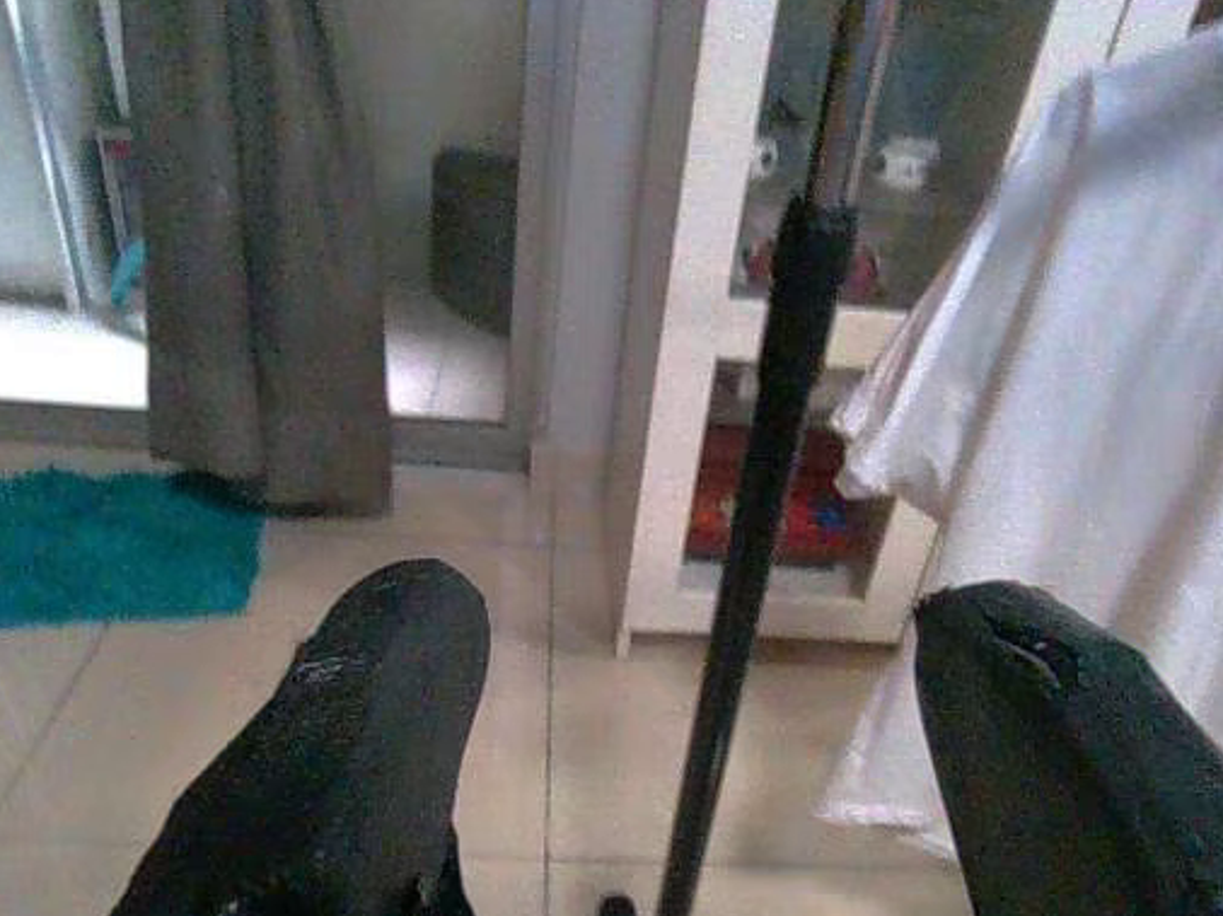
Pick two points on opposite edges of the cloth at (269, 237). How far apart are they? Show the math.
Physical size: about 23.9 cm
Endpoints: (147, 246), (376, 230)
Size in the image = sqrt((376 - 147)^2 + (246 - 230)^2) = 230 px
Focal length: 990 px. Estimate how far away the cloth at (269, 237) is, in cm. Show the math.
Distance from the camera = focal length * physical size / size in the image = 990 * 23.9 / 230 = 102.9 cm
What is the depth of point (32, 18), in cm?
107.9
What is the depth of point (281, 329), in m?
1.10
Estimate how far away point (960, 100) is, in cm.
87.9
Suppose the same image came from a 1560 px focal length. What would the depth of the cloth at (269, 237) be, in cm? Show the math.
Distance from the camera = focal length * physical size / size in the image = 1560 * 23.9 / 230 = 162.1 cm
